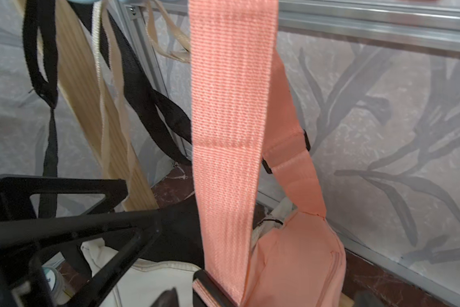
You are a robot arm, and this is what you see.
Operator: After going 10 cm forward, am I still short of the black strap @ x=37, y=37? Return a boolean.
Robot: true
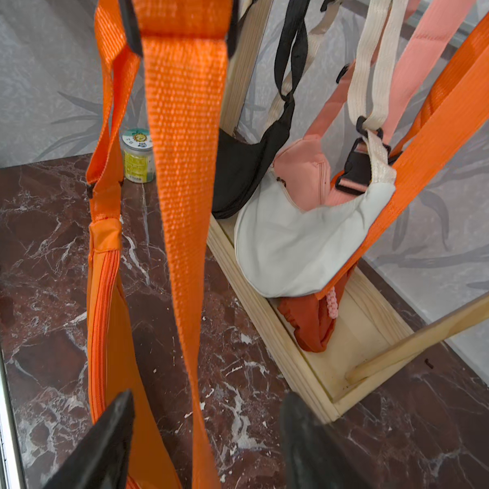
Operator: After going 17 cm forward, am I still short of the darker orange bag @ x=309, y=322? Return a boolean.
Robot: true
